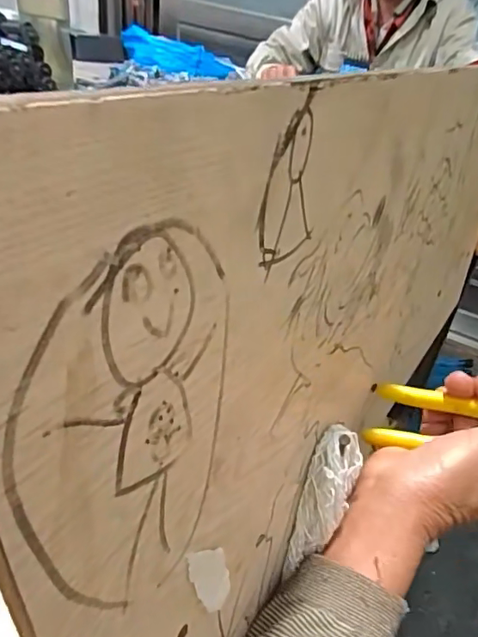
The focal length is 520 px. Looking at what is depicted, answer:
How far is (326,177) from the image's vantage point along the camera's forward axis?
17.0 centimetres

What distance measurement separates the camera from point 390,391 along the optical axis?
341mm

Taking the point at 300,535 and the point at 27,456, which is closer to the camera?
the point at 27,456

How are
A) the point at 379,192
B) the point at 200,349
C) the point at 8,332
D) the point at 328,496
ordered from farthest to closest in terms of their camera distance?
1. the point at 328,496
2. the point at 379,192
3. the point at 200,349
4. the point at 8,332

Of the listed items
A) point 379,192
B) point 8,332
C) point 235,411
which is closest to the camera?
point 8,332

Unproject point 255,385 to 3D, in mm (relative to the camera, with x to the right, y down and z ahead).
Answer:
(5, 22, 164)

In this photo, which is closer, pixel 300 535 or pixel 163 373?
pixel 163 373

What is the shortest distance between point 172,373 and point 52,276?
43mm

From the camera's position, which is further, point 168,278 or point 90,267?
point 168,278

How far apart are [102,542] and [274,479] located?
11.4cm

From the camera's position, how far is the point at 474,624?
0.917 metres

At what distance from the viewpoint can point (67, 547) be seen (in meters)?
0.099

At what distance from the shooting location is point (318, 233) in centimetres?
17.7

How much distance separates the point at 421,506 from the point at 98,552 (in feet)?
0.652

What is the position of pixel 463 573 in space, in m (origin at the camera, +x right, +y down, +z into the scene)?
(0.509, 0.574, 1.048)

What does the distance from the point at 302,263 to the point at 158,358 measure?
0.243 ft

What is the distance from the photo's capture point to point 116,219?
9.2 cm

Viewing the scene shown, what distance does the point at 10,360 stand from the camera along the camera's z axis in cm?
7.8

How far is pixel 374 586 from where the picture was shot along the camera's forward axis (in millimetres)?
232

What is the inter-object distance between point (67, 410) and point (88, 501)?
2.4 cm

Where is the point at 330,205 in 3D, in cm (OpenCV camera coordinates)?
(3.0, -3.5, 17.9)

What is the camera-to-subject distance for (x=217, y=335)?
133 mm

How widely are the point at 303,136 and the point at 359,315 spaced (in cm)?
12.9
